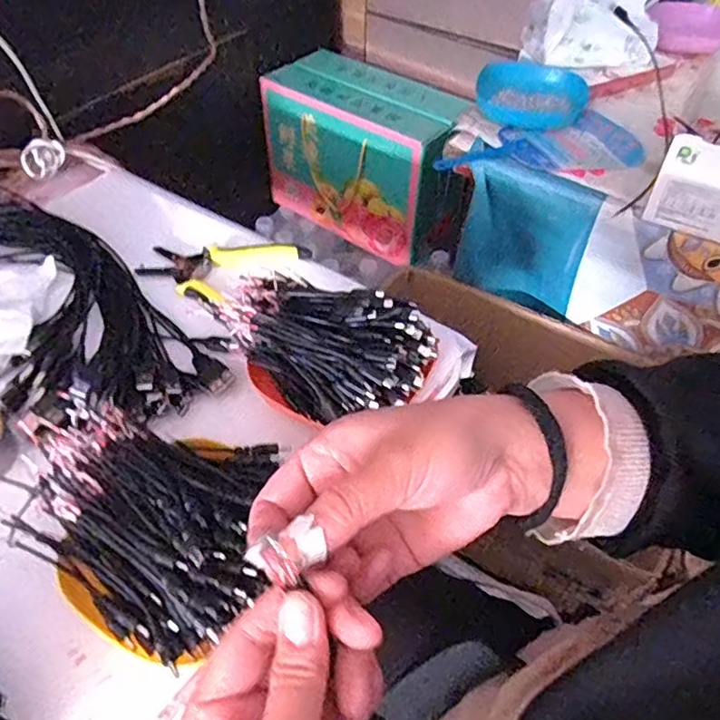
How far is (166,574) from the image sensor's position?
1.112ft

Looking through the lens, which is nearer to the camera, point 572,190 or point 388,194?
point 572,190

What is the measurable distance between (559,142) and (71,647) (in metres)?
0.699

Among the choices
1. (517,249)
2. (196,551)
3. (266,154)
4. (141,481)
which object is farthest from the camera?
(266,154)

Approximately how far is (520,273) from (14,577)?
0.656m

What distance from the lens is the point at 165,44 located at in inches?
33.83

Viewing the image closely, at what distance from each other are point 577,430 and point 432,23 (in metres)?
0.870

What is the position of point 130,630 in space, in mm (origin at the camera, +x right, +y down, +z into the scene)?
(-132, 156, 344)

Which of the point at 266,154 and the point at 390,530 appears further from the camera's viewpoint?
the point at 266,154

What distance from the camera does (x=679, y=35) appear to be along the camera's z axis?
95.2cm

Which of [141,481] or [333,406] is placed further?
[333,406]

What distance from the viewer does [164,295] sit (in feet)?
1.866

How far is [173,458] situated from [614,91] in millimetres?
746

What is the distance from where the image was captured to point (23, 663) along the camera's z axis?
0.363 m

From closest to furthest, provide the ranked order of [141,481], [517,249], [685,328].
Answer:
[141,481]
[685,328]
[517,249]

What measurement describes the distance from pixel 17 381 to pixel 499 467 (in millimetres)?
412

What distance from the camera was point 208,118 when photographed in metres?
1.011

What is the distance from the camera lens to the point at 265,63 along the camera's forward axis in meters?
0.968

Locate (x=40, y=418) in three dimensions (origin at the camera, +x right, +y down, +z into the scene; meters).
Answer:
(-0.239, 0.044, 0.447)

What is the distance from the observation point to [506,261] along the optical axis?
80.0cm

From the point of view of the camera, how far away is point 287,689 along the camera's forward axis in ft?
0.694

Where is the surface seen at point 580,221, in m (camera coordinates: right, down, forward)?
(0.250, -0.156, 0.677)

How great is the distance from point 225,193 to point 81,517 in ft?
2.714
